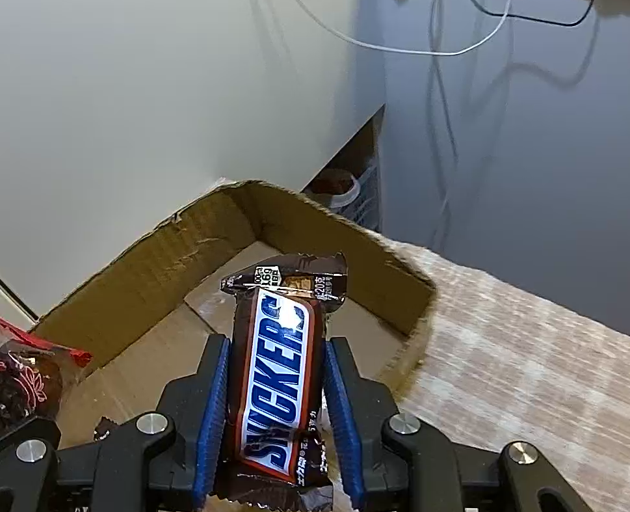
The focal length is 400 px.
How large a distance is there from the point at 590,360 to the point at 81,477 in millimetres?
271

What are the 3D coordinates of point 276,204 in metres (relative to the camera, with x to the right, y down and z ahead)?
(-0.026, -0.035, 0.271)

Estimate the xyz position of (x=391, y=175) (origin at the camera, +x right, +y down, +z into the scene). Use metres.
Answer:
(0.158, -0.163, 0.806)

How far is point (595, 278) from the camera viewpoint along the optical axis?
636mm

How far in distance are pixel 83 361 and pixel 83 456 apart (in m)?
0.09

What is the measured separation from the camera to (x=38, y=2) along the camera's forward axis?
0.19 meters

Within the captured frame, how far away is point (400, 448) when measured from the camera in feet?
0.24

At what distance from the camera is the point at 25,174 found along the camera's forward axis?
0.760 ft

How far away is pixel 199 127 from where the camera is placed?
1.199 feet

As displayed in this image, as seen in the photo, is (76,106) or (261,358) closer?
(261,358)

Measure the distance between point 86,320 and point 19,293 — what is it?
8.7cm

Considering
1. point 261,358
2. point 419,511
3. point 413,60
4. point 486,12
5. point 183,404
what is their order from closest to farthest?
point 419,511, point 183,404, point 261,358, point 486,12, point 413,60

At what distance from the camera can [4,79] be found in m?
0.19

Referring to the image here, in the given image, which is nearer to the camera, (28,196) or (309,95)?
(28,196)

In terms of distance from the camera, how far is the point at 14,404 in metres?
0.12

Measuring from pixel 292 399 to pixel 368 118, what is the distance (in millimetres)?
615

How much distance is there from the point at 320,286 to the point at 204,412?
0.192ft

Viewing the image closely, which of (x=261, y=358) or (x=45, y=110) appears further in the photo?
(x=45, y=110)

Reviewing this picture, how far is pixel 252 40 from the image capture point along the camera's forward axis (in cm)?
37.6

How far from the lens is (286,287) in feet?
0.41

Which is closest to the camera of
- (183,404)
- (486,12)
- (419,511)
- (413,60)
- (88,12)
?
(419,511)

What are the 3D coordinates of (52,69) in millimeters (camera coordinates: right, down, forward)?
(-185, -135, 220)

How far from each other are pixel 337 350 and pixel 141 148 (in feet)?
0.93
